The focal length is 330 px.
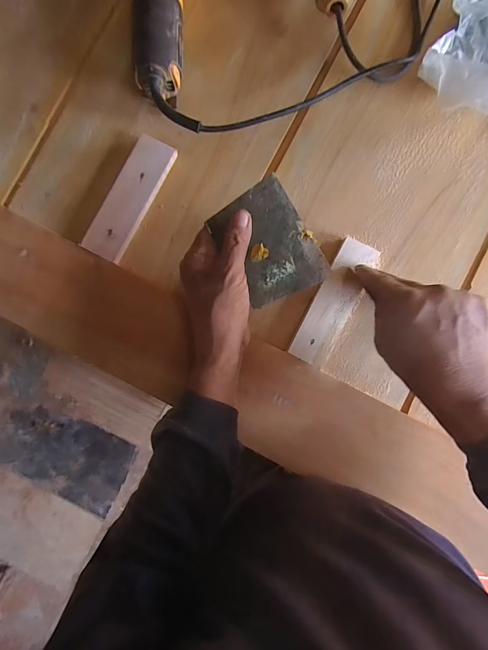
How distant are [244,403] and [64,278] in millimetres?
247

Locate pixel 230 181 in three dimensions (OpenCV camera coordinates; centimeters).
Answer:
(-1.7, -17.4, 40.3)

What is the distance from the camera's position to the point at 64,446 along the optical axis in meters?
1.277

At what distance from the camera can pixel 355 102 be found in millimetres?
402

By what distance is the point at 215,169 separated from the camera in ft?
1.319

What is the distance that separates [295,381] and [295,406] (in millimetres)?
28

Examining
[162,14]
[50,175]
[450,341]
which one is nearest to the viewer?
[450,341]

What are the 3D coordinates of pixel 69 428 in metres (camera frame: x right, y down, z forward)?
(-0.673, 0.398, 1.278)

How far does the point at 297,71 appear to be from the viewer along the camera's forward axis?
408 millimetres

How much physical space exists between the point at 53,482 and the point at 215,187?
4.360 ft

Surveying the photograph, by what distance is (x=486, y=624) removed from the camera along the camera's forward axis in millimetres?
203

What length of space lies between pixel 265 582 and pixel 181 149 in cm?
44.5

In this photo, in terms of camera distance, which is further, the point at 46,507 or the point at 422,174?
the point at 46,507

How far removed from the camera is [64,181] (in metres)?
0.400

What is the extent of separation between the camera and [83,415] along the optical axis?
4.193 ft

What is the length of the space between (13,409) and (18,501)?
35.3 cm

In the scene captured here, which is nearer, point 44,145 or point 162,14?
point 162,14

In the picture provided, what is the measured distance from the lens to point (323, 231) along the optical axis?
39.3 cm

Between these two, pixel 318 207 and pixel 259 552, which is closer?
pixel 259 552

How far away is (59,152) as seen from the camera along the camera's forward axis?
40.1 centimetres

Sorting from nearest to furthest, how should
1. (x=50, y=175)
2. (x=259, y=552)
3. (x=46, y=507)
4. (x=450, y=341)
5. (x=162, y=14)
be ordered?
(x=450, y=341)
(x=259, y=552)
(x=162, y=14)
(x=50, y=175)
(x=46, y=507)

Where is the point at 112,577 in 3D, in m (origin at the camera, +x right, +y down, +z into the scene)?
(-0.113, 0.218, 0.286)

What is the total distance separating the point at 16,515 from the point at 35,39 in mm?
1521
